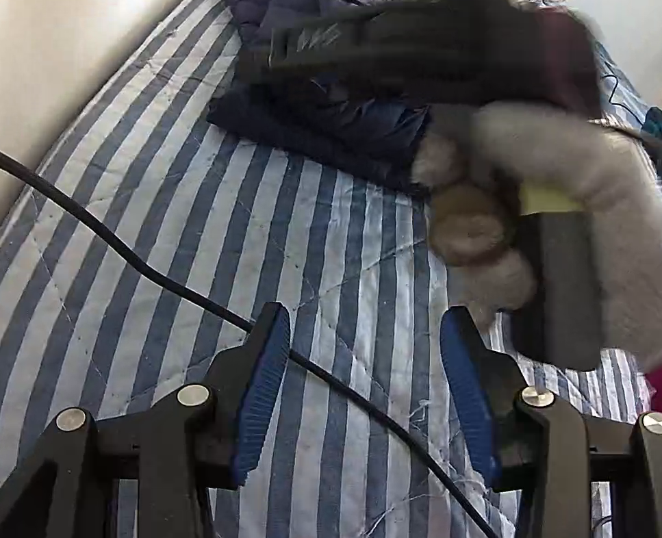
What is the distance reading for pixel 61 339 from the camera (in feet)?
0.523

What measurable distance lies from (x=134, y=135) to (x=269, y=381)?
7.72 inches

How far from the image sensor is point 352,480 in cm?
17.2

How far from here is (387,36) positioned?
0.127 m

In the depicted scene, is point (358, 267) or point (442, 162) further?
point (358, 267)

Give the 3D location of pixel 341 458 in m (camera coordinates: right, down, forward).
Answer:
(0.003, 0.085, 0.176)

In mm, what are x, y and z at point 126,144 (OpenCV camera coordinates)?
(-122, -69, 220)

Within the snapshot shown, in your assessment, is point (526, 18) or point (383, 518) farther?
point (383, 518)

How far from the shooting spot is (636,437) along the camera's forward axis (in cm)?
6.2

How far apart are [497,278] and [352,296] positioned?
95mm

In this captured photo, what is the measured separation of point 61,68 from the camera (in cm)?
21.2

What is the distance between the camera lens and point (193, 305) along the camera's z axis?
19.0 centimetres

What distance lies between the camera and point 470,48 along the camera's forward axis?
0.381ft

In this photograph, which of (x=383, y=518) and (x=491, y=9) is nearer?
(x=491, y=9)

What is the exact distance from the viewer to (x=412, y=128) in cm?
26.0

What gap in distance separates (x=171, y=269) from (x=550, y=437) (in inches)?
6.93

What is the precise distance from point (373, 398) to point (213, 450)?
13.6cm

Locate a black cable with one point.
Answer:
(100,222)
